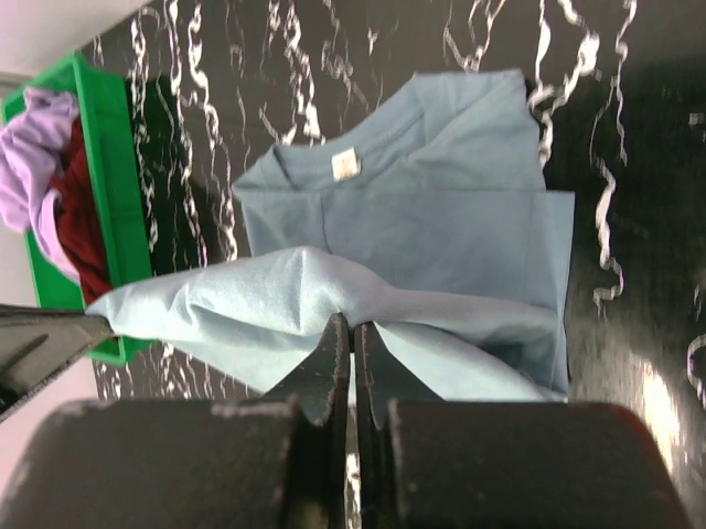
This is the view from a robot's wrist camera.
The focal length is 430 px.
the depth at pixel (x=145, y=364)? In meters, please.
0.619 m.
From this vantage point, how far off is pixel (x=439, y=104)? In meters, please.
0.316 m.
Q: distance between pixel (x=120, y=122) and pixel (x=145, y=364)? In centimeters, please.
33.1 cm.
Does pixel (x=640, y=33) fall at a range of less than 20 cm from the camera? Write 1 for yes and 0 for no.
0
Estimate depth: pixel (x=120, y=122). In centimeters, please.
53.4 cm.
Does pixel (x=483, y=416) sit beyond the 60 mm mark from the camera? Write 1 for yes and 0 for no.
0
